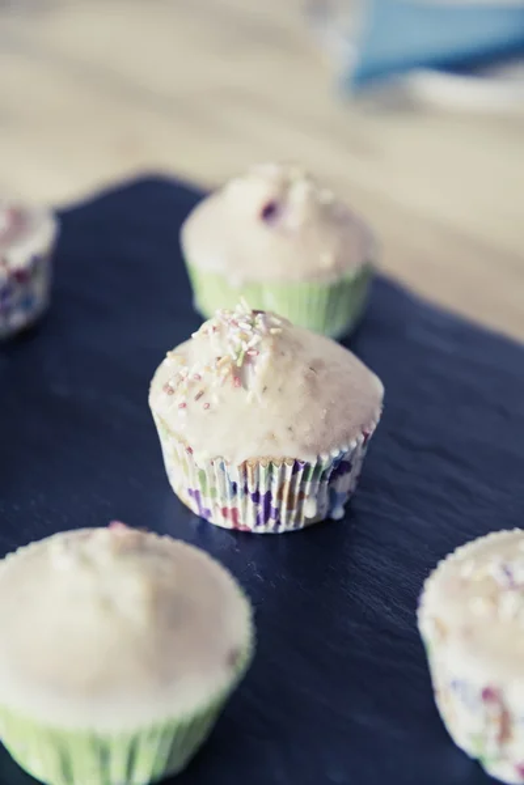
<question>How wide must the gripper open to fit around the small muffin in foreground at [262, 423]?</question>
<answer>2.6 in</answer>
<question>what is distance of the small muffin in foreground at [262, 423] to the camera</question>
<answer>19.4 in</answer>
